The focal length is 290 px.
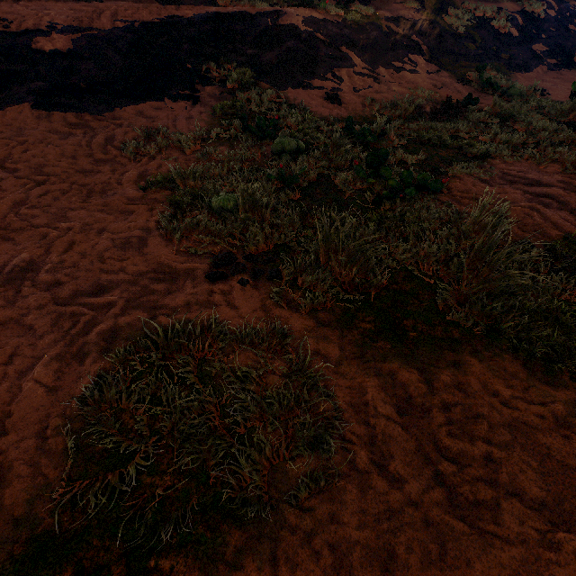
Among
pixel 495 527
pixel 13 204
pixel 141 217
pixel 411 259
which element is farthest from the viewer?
pixel 13 204

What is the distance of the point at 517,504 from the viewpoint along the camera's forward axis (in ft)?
4.10

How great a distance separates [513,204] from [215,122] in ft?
15.7

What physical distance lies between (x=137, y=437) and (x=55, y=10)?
858cm

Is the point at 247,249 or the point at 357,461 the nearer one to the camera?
the point at 357,461

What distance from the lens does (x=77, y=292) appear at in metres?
2.26

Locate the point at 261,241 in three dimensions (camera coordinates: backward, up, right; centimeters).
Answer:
(-266, 43, -25)

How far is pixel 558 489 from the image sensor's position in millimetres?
1318

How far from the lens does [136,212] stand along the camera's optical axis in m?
3.20

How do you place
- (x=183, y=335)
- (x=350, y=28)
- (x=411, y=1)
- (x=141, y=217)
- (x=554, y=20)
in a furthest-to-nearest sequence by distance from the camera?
(x=554, y=20) → (x=411, y=1) → (x=350, y=28) → (x=141, y=217) → (x=183, y=335)

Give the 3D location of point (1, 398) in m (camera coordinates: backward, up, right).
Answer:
(-1.62, -0.62, -1.61)

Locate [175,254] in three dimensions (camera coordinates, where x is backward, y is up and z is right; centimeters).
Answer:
(-264, 31, -103)

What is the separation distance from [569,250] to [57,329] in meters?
4.32

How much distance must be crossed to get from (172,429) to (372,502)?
1.02 m

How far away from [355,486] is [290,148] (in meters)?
4.24

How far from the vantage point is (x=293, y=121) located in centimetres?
524

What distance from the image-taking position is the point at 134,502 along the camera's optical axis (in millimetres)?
1237

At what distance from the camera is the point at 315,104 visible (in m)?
6.03

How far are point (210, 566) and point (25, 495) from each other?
0.89 m

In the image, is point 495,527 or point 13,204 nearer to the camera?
point 495,527

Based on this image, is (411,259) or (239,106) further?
(239,106)

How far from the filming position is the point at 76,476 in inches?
52.2

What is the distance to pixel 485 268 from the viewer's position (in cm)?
215
